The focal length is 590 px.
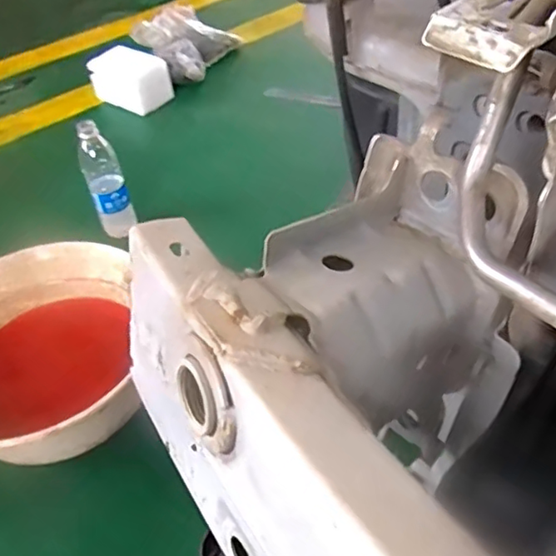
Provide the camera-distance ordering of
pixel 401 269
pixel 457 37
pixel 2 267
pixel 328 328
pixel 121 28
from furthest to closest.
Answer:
1. pixel 121 28
2. pixel 2 267
3. pixel 401 269
4. pixel 328 328
5. pixel 457 37

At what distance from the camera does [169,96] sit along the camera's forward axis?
56.24 inches

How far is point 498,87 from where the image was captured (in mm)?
263

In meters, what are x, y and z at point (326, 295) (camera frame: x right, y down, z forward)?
(0.021, 0.008, 0.254)

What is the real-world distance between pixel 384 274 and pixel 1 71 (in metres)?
1.670

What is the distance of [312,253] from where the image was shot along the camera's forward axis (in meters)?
0.277

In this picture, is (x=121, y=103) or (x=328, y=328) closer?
(x=328, y=328)

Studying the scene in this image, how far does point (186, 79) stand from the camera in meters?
1.494

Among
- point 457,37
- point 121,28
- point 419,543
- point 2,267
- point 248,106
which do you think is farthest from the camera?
point 121,28

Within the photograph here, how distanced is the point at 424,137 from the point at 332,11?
16.7cm

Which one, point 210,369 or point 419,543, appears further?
point 210,369

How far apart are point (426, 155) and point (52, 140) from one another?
1.418 meters

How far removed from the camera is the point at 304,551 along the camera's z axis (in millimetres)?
194

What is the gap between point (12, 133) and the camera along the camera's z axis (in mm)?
1421

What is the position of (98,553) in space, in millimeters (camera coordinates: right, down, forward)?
(-215, 331, 711)

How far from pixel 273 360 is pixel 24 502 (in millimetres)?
678

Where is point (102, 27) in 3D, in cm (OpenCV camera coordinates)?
(-51.9, -74.2, 176.5)

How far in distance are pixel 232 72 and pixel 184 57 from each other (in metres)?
0.128

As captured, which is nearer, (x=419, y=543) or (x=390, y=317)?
(x=419, y=543)

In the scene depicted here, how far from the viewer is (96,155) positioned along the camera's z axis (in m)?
1.014

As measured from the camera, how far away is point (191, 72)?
4.800 feet

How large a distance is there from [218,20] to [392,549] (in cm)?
191.5

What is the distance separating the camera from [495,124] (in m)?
0.268
